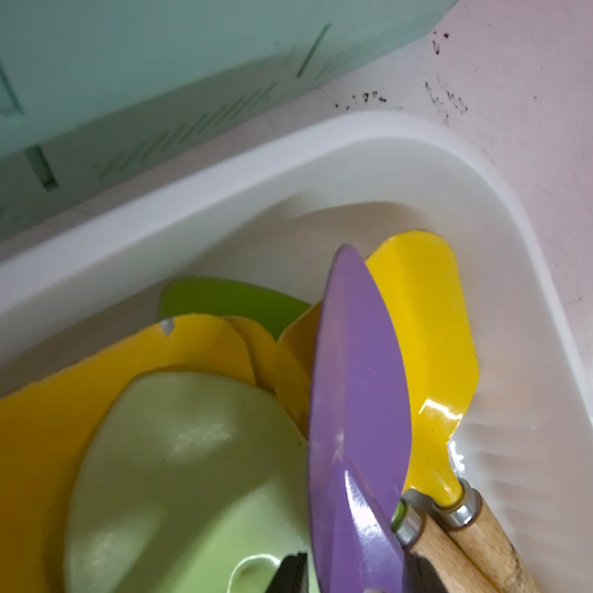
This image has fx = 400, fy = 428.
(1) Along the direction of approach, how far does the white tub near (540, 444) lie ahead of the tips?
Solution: ~6.1 cm
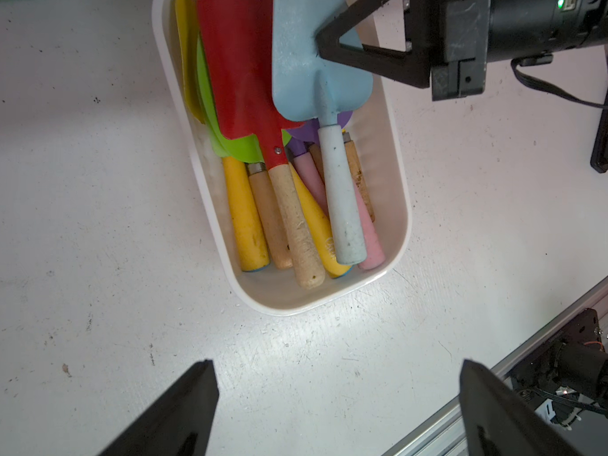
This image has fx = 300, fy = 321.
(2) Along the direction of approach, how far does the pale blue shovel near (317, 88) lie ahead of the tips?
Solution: ~16.8 cm
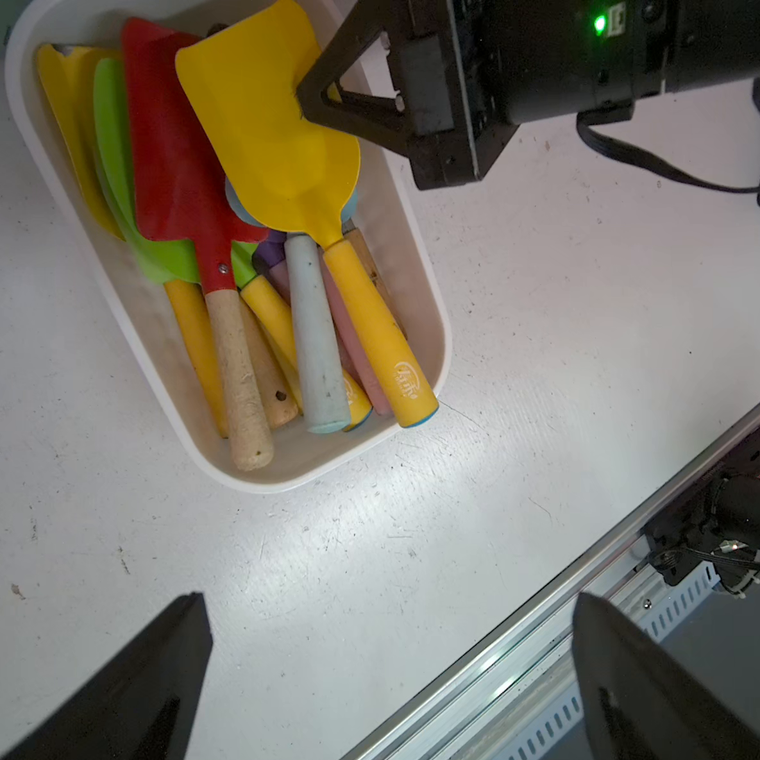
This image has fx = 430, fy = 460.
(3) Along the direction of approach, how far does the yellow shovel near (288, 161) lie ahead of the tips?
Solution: ~17.9 cm
